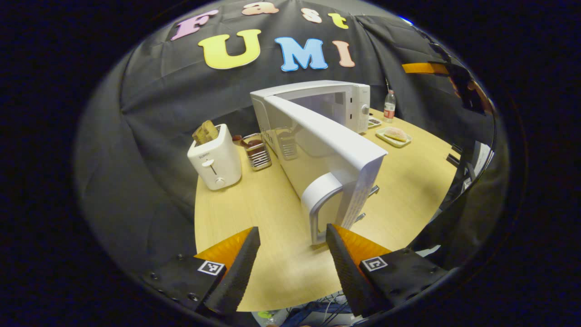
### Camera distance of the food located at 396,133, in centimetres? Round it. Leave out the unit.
52

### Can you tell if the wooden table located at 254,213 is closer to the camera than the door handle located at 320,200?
no

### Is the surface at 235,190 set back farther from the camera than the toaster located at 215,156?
yes

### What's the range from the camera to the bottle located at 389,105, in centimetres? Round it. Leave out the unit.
60

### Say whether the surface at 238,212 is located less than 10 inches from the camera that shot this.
no

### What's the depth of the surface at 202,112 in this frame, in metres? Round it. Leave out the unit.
0.59

